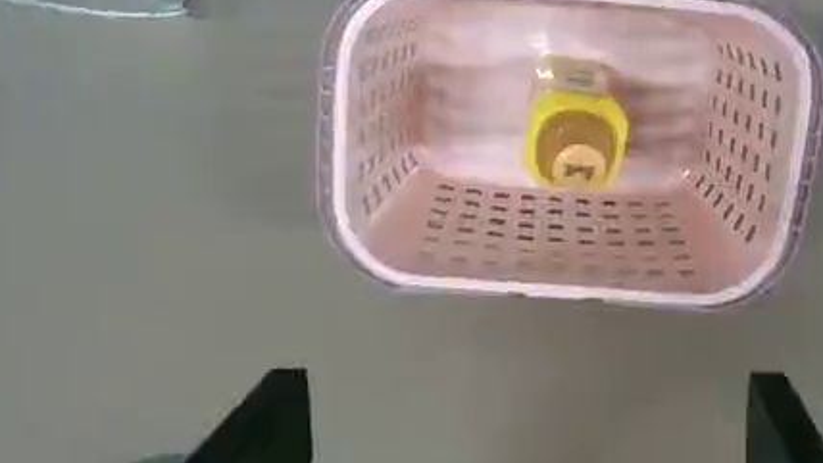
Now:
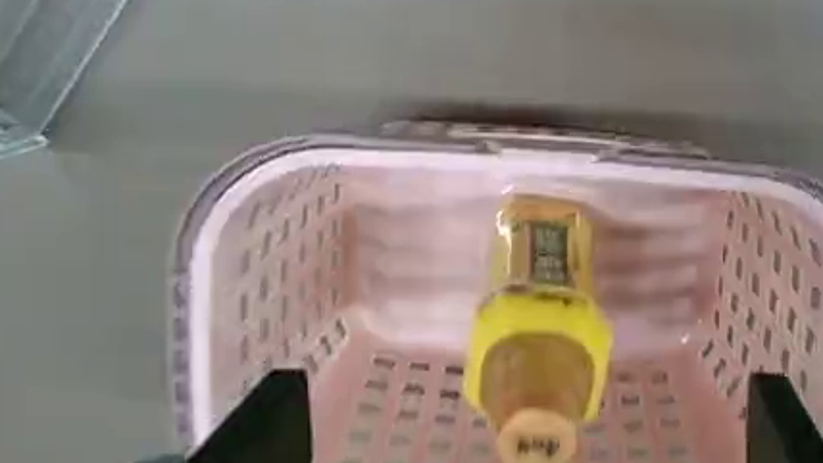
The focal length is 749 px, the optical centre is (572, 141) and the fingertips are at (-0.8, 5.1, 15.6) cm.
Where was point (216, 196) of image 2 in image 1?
[354, 11]
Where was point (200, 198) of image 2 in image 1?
[342, 13]
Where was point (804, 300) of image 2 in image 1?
[770, 111]
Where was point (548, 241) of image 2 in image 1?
[578, 74]
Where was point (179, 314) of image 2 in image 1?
[327, 93]
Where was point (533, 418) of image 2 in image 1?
[577, 151]
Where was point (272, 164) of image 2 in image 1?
out of view
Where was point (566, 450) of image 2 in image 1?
[599, 177]
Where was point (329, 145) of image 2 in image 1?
out of view
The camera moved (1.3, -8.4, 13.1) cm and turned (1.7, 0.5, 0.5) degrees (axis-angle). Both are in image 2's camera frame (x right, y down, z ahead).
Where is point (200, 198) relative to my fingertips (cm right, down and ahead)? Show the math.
In image 1: (342, 13)
Lens distortion: small
With the camera's turn undone = (342, 13) rotated by (-1.7, -0.5, -0.5) degrees = (335, 37)
Shift in y = 37 - 198 = -161 px
Pixels from centre = 37 - 141 = -104 px
Depth = (focal length · move down - pixels from centre · move ahead) / shift = (749 · (-8.4) - (-104) · 13.1) / (-161) = (-6291.6 - (-1362.4)) / (-161) = -4929.2 / (-161) = 30.6 cm
Right of the camera = (x - centre x) · depth / focal length = (200 - 572) · 30.6 / 749 = -15.2 cm
Down from the camera = (y - centre y) · depth / focal length = (198 - 141) · 30.6 / 749 = 2.3 cm
From the fingertips = (right, down, depth) - fingertips = (-15.2, 2.3, 30.6) - (-0.8, 5.1, 15.6) = (-14.4, -2.8, 15.0) cm
Between the fingers? no
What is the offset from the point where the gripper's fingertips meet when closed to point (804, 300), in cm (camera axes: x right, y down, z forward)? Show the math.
In image 1: (770, 111)
Lens distortion: small
With the camera's turn undone = (770, 111) rotated by (-1.7, -0.5, -0.5) degrees = (763, 132)
Shift in y = 132 - 300 = -168 px
Pixels from centre = 132 - 141 = -9 px
Depth = (focal length · move down - pixels from centre · move ahead) / shift = (749 · (-8.4) - (-9) · 13.1) / (-168) = (-6291.6 - (-117.9)) / (-168) = -6173.7 / (-168) = 36.7 cm
Right of the camera = (x - centre x) · depth / focal length = (804 - 572) · 36.7 / 749 = 11.4 cm
Down from the camera = (y - centre y) · depth / focal length = (300 - 141) · 36.7 / 749 = 7.8 cm
From the fingertips = (right, down, depth) - fingertips = (11.4, 7.8, 36.7) - (-0.8, 5.1, 15.6) = (12.2, 2.7, 21.1) cm
Between the fingers? no
